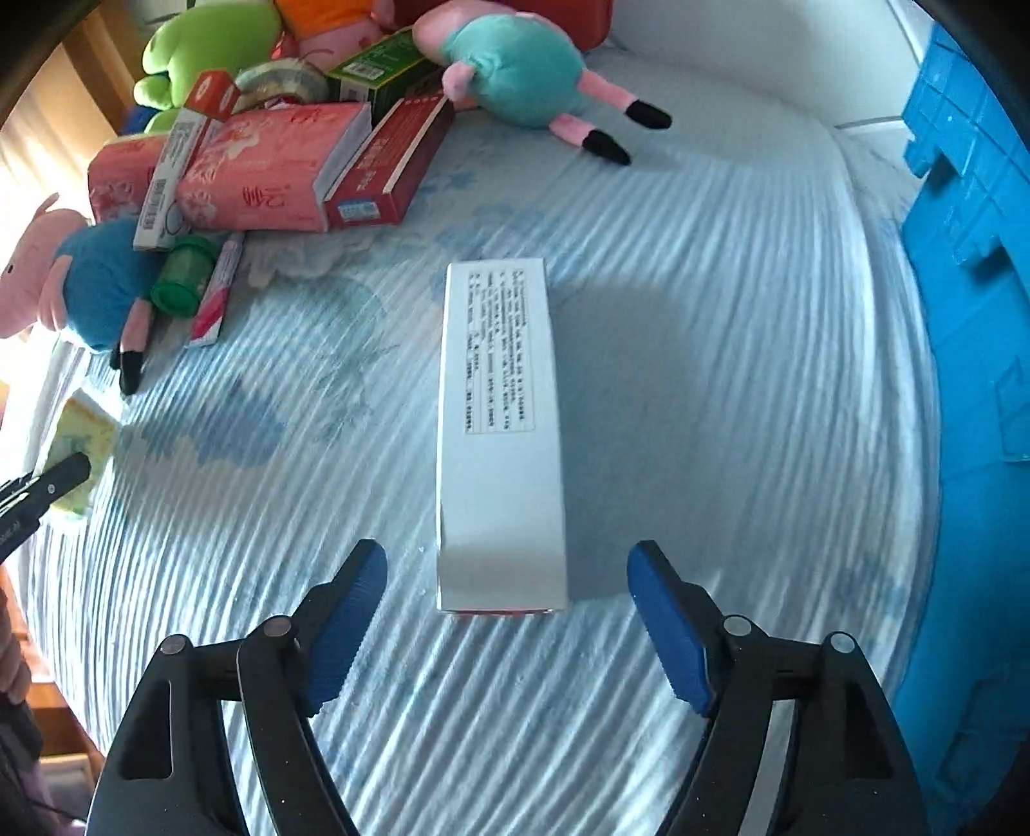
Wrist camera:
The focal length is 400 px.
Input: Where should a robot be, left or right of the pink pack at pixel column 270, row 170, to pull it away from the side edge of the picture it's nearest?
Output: Right
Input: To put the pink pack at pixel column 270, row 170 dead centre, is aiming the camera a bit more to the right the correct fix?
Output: No
